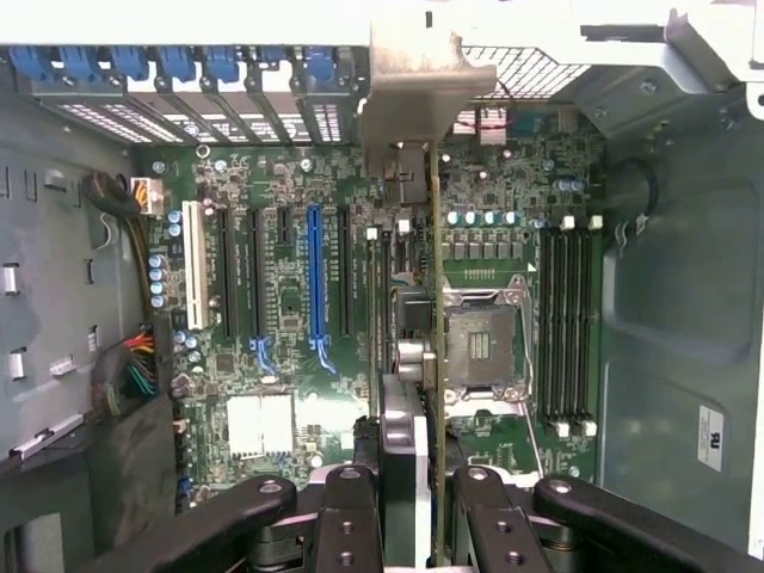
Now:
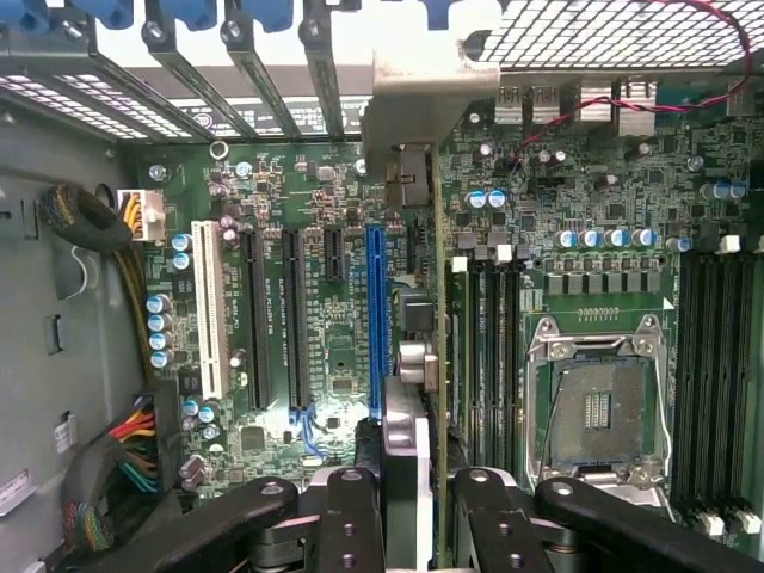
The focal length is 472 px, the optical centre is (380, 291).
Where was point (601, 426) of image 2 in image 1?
[482, 358]
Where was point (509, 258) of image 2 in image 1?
[407, 230]
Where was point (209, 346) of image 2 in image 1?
[193, 291]
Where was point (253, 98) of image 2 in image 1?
[223, 117]
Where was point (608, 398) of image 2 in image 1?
[487, 336]
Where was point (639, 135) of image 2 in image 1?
[495, 144]
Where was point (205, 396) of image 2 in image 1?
[190, 327]
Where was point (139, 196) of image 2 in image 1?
[145, 182]
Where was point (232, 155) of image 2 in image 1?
[212, 155]
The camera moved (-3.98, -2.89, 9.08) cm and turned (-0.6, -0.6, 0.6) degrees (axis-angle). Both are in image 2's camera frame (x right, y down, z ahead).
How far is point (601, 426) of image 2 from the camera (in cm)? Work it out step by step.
Match in image 1: (482, 358)
Lens distortion: small
Without the rotation = (482, 358) rotated by (0.6, 0.6, -0.6) degrees = (488, 352)
Shift in x = 488 - 601 = -113 px
Pixels from centre = 488 - 380 = 108 px
Depth = (focal length · move right - pixels from centre · move ahead) / shift = (472 · (-3.98) - 108 · 9.08) / (-113) = (-1878.56 - 980.64) / (-113) = -2859.2 / (-113) = 25.3 cm
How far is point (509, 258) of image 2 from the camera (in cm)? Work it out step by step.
Match in image 1: (407, 230)
Lens distortion: small
Without the rotation = (407, 230) rotated by (0.6, 0.6, -0.6) degrees = (411, 225)
Shift in x = 411 - 509 = -98 px
Pixels from centre = 411 - 380 = 31 px
Depth = (focal length · move right - pixels from centre · move ahead) / shift = (472 · (-3.98) - 31 · 9.08) / (-98) = (-1878.56 - 281.48) / (-98) = -2160.04 / (-98) = 22.0 cm
